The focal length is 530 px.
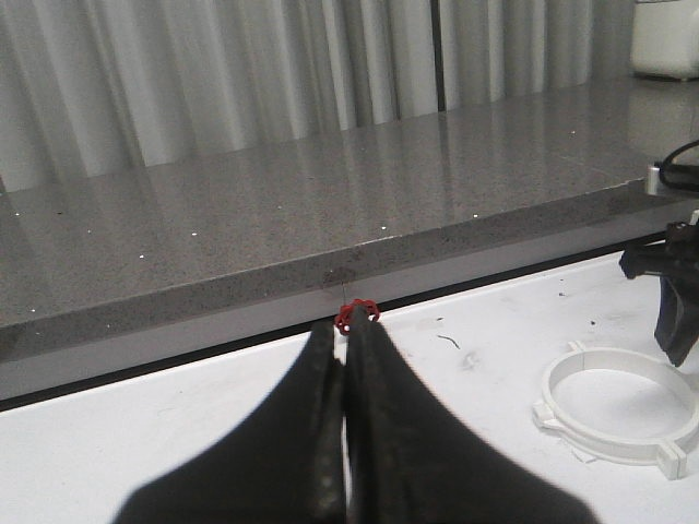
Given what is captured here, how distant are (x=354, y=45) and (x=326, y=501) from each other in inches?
47.19

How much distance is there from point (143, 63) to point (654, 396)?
1010 mm

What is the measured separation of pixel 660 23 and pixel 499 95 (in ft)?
1.129

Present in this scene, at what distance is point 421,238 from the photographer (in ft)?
2.047

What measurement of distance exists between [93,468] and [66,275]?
261 millimetres

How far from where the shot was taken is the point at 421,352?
1.861ft

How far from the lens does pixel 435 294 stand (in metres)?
0.664

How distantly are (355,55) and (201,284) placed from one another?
0.765 meters

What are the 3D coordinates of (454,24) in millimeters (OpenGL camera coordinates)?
(230, 470, -1187)

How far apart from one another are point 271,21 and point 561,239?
2.421ft

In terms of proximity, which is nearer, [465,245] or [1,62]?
[465,245]

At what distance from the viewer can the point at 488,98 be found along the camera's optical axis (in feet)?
4.153

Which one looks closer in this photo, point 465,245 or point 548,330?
point 548,330

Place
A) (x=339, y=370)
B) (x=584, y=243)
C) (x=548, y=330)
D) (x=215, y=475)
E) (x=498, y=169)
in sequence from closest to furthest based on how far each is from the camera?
(x=215, y=475)
(x=339, y=370)
(x=548, y=330)
(x=584, y=243)
(x=498, y=169)

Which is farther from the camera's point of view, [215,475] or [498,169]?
[498,169]

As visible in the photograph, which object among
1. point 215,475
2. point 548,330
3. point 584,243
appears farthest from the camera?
point 584,243

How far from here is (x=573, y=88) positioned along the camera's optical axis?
1.255 metres

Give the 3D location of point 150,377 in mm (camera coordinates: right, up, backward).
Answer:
(-222, -154, -597)

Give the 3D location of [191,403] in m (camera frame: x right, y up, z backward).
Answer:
(-0.161, -0.168, -0.545)

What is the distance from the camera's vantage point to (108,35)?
3.412 feet

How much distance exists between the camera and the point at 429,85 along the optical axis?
3.999ft

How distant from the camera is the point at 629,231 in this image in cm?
71.0

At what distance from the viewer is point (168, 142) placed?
1.131m
